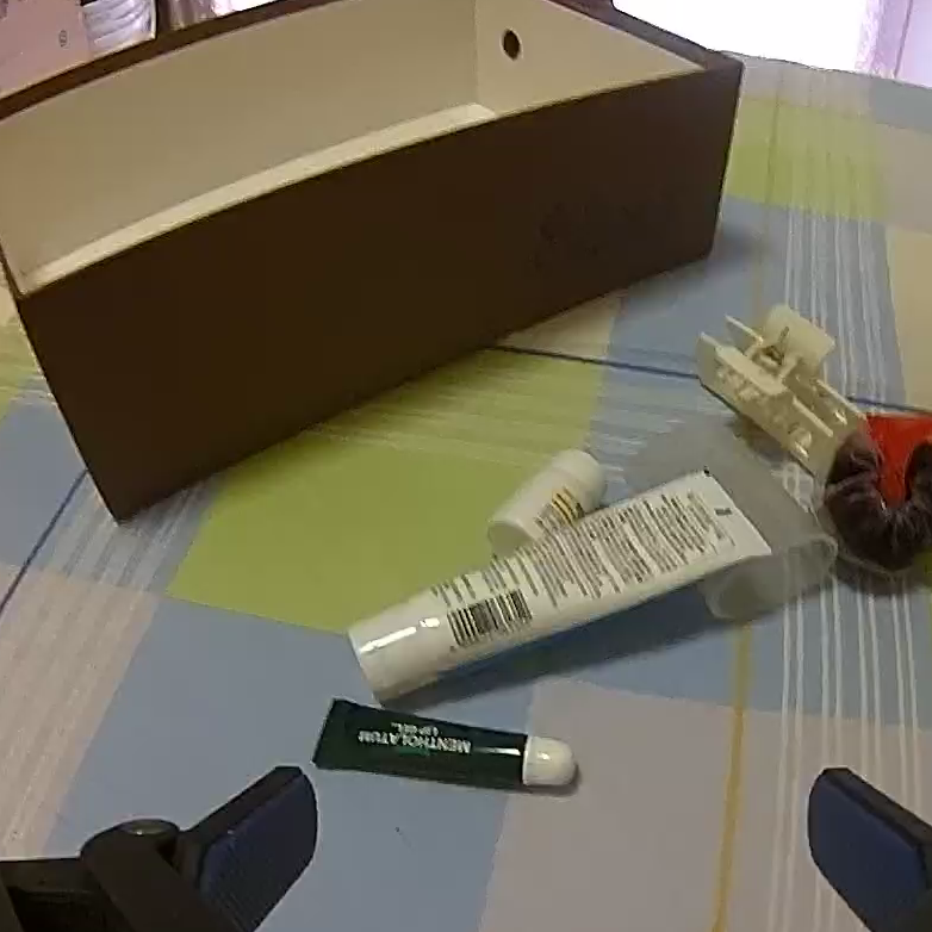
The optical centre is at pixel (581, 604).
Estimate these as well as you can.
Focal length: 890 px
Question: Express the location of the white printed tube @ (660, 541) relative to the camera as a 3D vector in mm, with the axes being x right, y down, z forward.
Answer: (32, -8, 300)

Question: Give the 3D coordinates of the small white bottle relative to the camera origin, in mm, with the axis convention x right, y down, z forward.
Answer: (1, -28, 325)

